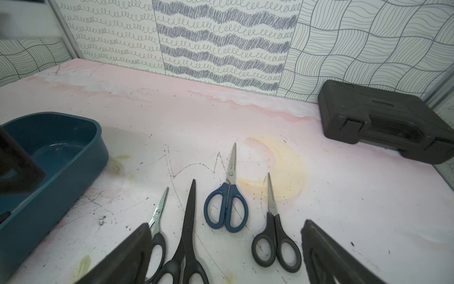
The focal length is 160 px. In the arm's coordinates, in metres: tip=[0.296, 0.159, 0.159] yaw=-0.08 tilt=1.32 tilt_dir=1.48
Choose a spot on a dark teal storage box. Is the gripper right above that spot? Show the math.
Dark teal storage box: at (60, 139)
Where the gripper would land: (218, 283)
Gap right in the picture ≈ -0.325 m
Gap up in the picture ≈ 0.198 m
Picture right, in the arm's axes = (cos(yaw), sin(yaw)) = (cos(-0.08), sin(-0.08)) = (0.997, -0.080)
Picture up, in the arm's axes = (-sin(yaw), cos(yaw)) = (0.080, 0.997)
Move = gap right × picture right + gap up × picture up = -0.325 × (0.997, -0.080) + 0.198 × (0.080, 0.997) = (-0.308, 0.223) m
Goal = tip + move = (0.296, 0.159) + (-0.308, 0.223) = (-0.012, 0.382) m
Length of the move = √((-0.308)² + 0.223²) = 0.380 m
Lined up (within 0.02 m)? 0.380 ≥ 0.02, so no
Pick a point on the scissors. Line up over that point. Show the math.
Scissors: at (227, 190)
Where the gripper would land: (218, 283)
Gap right in the picture ≈ 0.010 m
Gap up in the picture ≈ 0.108 m
Picture right, in the arm's axes = (cos(yaw), sin(yaw)) = (cos(-0.08), sin(-0.08)) = (0.997, -0.080)
Picture up, in the arm's axes = (-sin(yaw), cos(yaw)) = (0.080, 0.997)
Move = gap right × picture right + gap up × picture up = 0.010 × (0.997, -0.080) + 0.108 × (0.080, 0.997) = (0.019, 0.107) m
Goal = tip + move = (0.296, 0.159) + (0.019, 0.107) = (0.315, 0.266) m
Length of the move = √(0.019² + 0.107²) = 0.109 m
Lined up before moving (within 0.02 m)? 0.109 ≥ 0.02, so no
